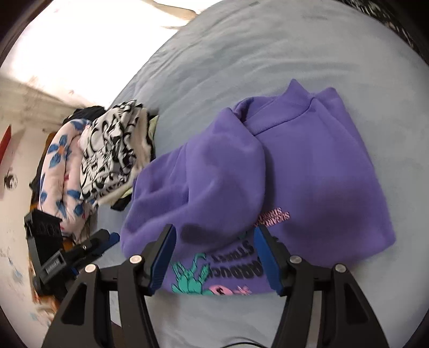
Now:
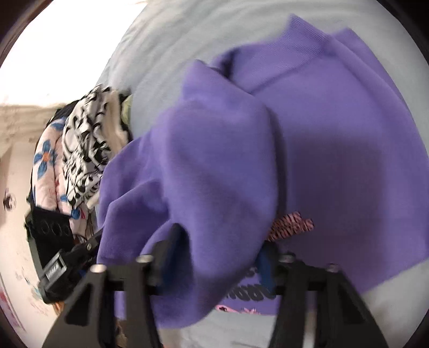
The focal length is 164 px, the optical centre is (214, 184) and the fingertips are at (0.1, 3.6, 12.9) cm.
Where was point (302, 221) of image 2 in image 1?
[282, 213]
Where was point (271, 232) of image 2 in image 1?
[261, 221]
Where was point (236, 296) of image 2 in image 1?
[232, 275]
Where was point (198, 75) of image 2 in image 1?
[226, 118]
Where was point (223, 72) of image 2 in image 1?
[240, 116]
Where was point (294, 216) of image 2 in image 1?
[277, 211]
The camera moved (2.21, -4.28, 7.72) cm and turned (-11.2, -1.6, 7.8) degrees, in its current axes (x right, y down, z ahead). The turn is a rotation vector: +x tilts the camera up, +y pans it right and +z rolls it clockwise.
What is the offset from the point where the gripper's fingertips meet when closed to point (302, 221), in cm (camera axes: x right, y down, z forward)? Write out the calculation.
Match in image 1: (282, 213)
Lens distortion: noticeable, but triangulation still works here
With the camera's turn undone = (282, 213) rotated by (11.2, 1.6, -7.8) degrees = (288, 171)
Shift in y = 171 − 221 = -50 px
Pixels from centre = 171 − 184 = -13 px
Depth = (focal length × move down − pixels from centre × move ahead) / shift = (164 × (-4.28) − (-13) × 7.72) / (-50) = (-701.92 − (-100.36)) / (-50) = -601.56 / (-50) = 12.0 cm
Right of the camera ≈ 7.3 cm
Down from the camera ≈ 3.1 cm
Offset = (right, down, depth) − fingertips = (7.3, 3.1, 12.0) − (0.1, 3.6, 12.9) = (7.2, -0.5, -0.9) cm
Between the fingers? no
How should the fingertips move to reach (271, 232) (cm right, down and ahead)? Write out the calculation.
Match in image 1: (261, 221)
Lens distortion: small
With the camera's turn undone = (261, 221) rotated by (11.2, 1.6, -7.8) degrees = (267, 182)
Shift in y = 182 − 232 = -50 px
Pixels from centre = 182 − 184 = -2 px
Depth = (focal length × move down − pixels from centre × move ahead) / shift = (164 × (-4.28) − (-2) × 7.72) / (-50) = (-701.92 − (-15.44)) / (-50) = -686.48 / (-50) = 13.7 cm
Right of the camera ≈ 5.1 cm
Down from the camera ≈ 4.4 cm
Offset = (right, down, depth) − fingertips = (5.1, 4.4, 13.7) − (0.1, 3.6, 12.9) = (5.0, 0.8, 0.8) cm
Between the fingers? maybe
